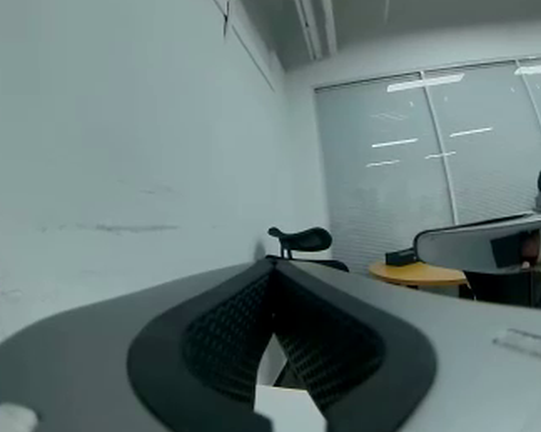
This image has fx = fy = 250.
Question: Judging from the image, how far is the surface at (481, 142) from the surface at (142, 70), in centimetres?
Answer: 239.4

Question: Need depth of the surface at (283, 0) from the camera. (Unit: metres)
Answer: 2.212

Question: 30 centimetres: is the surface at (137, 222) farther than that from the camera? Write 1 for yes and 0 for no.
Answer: 1

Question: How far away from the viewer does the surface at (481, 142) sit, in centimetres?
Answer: 167.1

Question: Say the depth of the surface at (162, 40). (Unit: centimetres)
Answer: 62.0

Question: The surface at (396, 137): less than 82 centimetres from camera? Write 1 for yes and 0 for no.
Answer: 0

